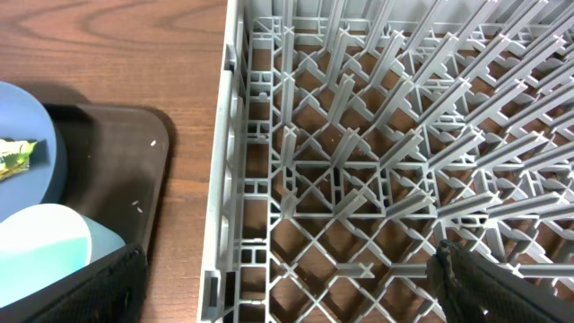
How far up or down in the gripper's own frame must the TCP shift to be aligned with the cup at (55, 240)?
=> 8.4 centimeters down
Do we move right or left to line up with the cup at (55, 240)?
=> left
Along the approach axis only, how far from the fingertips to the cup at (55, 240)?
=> 11.0 centimeters
